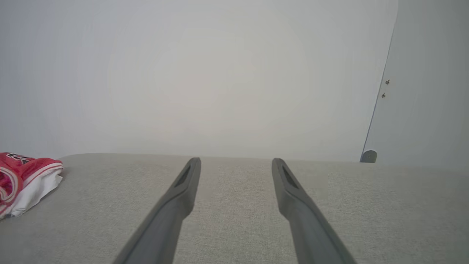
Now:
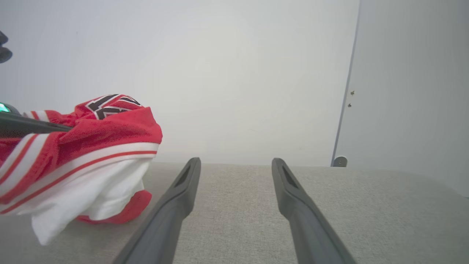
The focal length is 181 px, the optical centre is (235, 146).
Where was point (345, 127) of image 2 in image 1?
[377, 118]
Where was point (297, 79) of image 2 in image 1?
[328, 68]
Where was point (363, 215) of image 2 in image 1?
[408, 217]
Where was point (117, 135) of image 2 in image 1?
moved
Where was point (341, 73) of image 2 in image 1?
[377, 60]
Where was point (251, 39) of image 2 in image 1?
[279, 25]
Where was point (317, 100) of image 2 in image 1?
[349, 90]
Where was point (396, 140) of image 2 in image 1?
[432, 133]
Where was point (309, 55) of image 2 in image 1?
[343, 41]
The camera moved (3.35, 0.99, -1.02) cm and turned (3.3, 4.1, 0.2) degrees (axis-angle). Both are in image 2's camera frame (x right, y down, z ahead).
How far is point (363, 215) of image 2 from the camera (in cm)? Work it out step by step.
In image 1: (408, 217)
Lens distortion: too large to triangulate
Depth ≈ 25.7 cm
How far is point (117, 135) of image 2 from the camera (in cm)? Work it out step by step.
In image 1: it moved, so can't triangulate
Depth ≈ 17.9 cm
